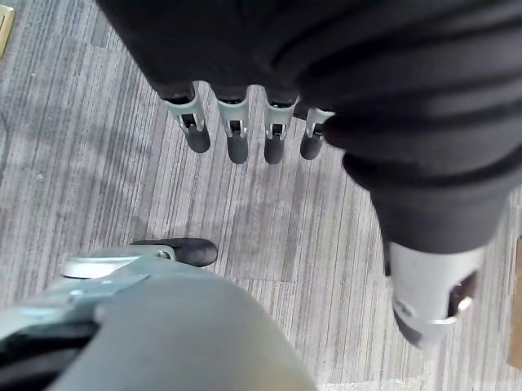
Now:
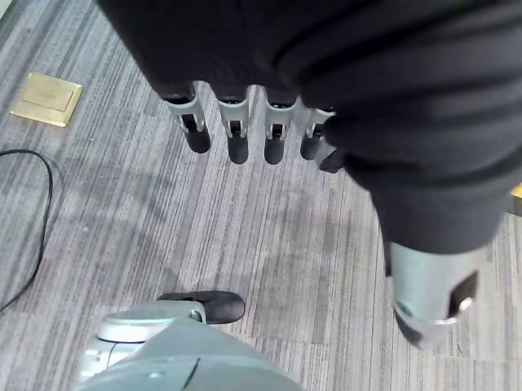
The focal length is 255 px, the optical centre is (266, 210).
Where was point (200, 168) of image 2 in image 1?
[161, 110]
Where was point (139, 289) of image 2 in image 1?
[107, 237]
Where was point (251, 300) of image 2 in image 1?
[223, 245]
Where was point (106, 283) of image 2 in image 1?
[71, 232]
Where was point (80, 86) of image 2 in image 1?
[12, 9]
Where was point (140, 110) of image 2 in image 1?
[86, 39]
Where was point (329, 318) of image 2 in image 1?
[297, 260]
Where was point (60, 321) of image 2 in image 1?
[27, 270]
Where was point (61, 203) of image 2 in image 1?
[8, 148]
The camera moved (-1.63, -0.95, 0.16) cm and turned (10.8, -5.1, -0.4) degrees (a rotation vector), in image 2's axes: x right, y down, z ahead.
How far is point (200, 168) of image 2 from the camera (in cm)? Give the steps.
Match in image 1: (161, 110)
Lens distortion: small
Without the rotation = (161, 110) rotated by (-10.8, 5.1, 0.4) degrees = (192, 164)
Shift in x = 192 - 200 = -8 px, too small to triangulate
Depth ≈ 62.7 cm
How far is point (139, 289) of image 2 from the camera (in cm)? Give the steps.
Match in image 1: (107, 237)
Lens distortion: small
Without the rotation = (107, 237) rotated by (-10.8, 5.1, 0.4) degrees = (131, 284)
Shift in x = 131 - 139 = -8 px, too small to triangulate
Depth ≈ 55.2 cm
